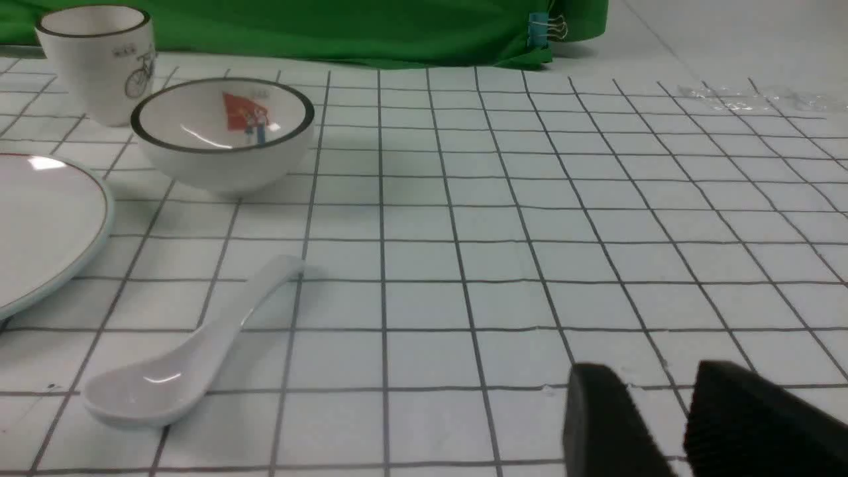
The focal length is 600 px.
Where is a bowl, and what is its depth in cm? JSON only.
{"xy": [222, 128], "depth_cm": 43.4}
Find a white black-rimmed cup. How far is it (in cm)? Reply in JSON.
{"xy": [95, 37], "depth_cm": 44.1}
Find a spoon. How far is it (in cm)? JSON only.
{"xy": [142, 395], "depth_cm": 27.5}
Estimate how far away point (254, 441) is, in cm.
26.7
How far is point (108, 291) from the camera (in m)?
0.331
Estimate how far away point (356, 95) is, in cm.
57.8
